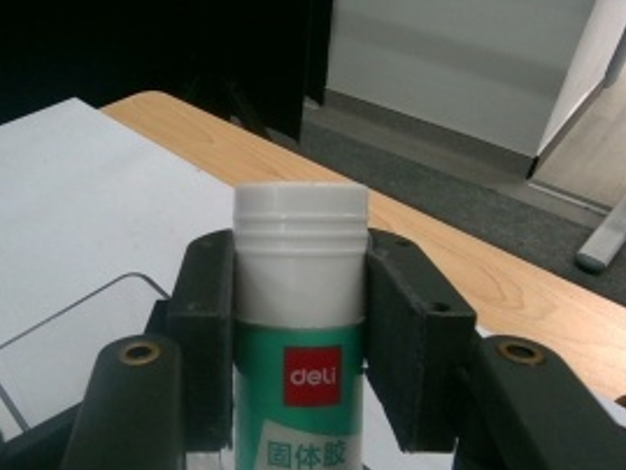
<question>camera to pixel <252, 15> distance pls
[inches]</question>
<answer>Somewhere near 50.8 in.</answer>
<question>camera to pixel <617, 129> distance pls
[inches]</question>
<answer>Somewhere near 74.5 in.</answer>
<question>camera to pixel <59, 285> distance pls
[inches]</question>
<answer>Somewhere near 12.0 in.</answer>
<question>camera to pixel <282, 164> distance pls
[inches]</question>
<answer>Somewhere near 18.3 in.</answer>
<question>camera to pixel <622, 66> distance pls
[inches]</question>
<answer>Somewhere near 83.2 in.</answer>
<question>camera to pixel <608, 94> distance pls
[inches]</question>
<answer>Somewhere near 83.3 in.</answer>
